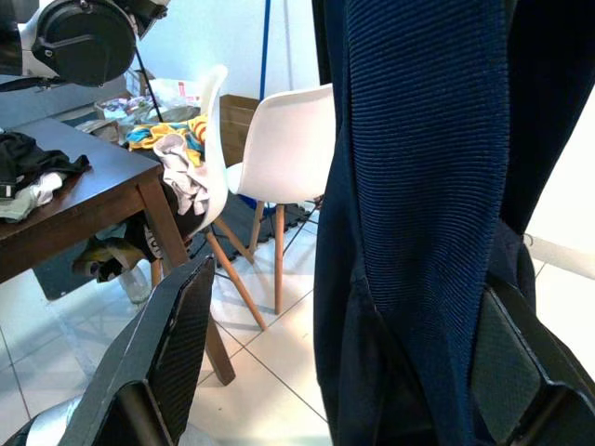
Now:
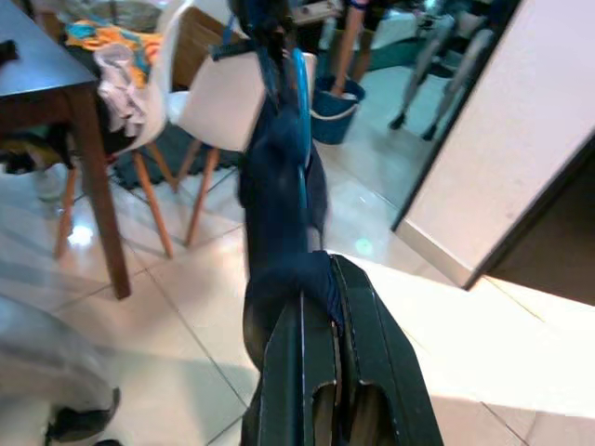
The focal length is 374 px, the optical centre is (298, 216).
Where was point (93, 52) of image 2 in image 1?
[151, 148]
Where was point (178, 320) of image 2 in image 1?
[289, 392]
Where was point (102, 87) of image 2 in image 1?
[166, 175]
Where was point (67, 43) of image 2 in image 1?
[129, 149]
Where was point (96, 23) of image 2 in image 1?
[149, 125]
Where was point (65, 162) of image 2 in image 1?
[147, 255]
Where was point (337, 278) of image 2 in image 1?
on the gripper
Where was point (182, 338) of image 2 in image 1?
[300, 413]
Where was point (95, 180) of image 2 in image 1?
[178, 265]
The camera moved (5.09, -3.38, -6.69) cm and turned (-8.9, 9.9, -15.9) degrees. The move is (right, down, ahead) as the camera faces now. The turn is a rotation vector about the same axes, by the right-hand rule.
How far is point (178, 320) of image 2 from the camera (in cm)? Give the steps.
Match in image 1: (289, 392)
Lens distortion: small
Without the rotation = (289, 392) rotated by (8.9, -9.9, 15.9) degrees = (187, 312)
Shift in x = 187 - 178 = 9 px, too small to triangulate
Estimated depth ≈ 108.6 cm
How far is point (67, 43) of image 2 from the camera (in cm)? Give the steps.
Match in image 1: (129, 149)
Lens distortion: small
Without the rotation = (129, 149) rotated by (8.9, -9.9, 15.9) degrees = (71, 16)
Shift in y = 16 - 43 = -27 px
Pixels from centre = 16 - 216 = -200 px
Depth = (focal length · move down - pixels from centre · move ahead) / shift = (374 · (-3.38) - (-200) · (-6.69)) / (-27) = (-1264.12 - 1338) / (-27) = -2602.12 / (-27) = 96.4 cm
